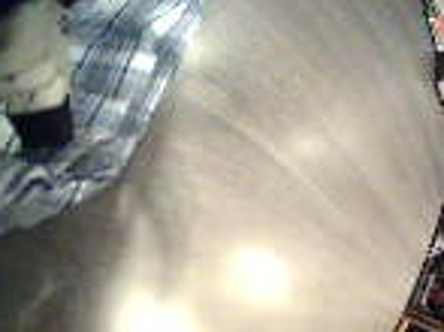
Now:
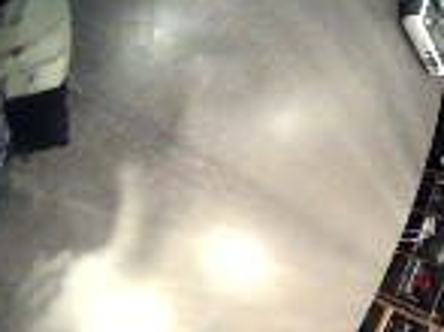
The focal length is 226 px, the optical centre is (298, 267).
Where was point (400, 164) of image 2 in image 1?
[432, 186]
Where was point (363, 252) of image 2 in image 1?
[411, 247]
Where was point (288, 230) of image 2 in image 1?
[381, 223]
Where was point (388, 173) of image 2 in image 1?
[426, 193]
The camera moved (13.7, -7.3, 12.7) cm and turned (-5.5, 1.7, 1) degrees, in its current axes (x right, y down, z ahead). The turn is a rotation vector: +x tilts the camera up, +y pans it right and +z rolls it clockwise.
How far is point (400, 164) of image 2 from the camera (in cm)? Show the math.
Match in image 1: (432, 186)
Lens distortion: too large to triangulate
Estimated depth ≈ 35.7 cm
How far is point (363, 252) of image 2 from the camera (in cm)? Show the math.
Match in image 1: (411, 247)
Lens distortion: too large to triangulate
Estimated depth ≈ 36.0 cm
